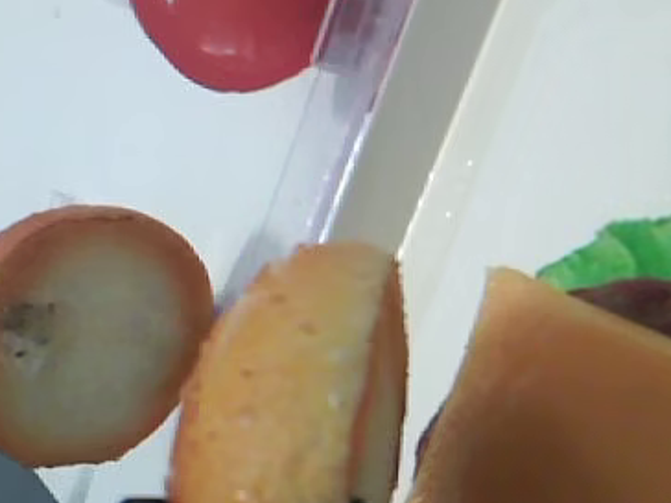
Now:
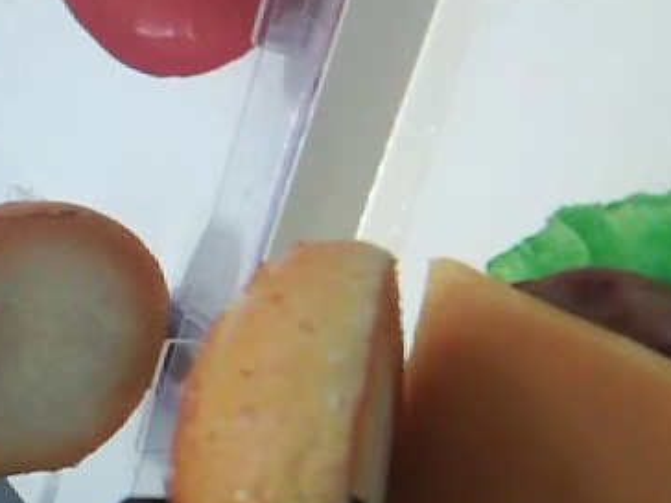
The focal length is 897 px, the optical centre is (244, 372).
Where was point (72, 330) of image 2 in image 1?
[123, 329]
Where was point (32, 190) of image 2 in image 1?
[74, 196]
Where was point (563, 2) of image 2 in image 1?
[610, 33]
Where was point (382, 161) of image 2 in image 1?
[429, 176]
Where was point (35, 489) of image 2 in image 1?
[68, 484]
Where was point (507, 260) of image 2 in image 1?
[556, 270]
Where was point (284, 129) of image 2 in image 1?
[334, 144]
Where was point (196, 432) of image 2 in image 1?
moved
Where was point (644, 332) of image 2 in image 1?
out of view
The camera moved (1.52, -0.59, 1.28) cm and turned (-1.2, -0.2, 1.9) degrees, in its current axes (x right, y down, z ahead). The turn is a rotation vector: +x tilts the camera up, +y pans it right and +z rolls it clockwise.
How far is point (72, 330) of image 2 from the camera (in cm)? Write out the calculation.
In image 1: (123, 329)
Lens distortion: small
With the camera's turn undone = (123, 329) rotated by (1.2, 0.2, -1.9) degrees = (124, 314)
Parallax in x = 124 − 72 = 52 px
Pixels from centre = 124 − 244 = -120 px
Depth = (focal length × move right − pixels from centre × move ahead) ÷ parallax = (897 × 1.52 − (-120) × 1.28) ÷ 52 = (1363.44 − (-153.6)) ÷ 52 = 1517.04 ÷ 52 = 29.2 cm
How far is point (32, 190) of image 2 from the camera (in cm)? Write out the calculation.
In image 1: (74, 196)
Lens distortion: small
With the camera's turn undone = (74, 196) rotated by (1.2, 0.2, -1.9) degrees = (70, 182)
Parallax in x = 70 − 32 = 38 px
Pixels from centre = 70 − 244 = -174 px
Depth = (focal length × move right − pixels from centre × move ahead) ÷ parallax = (897 × 1.52 − (-174) × 1.28) ÷ 38 = (1363.44 − (-222.72)) ÷ 38 = 1586.16 ÷ 38 = 41.7 cm
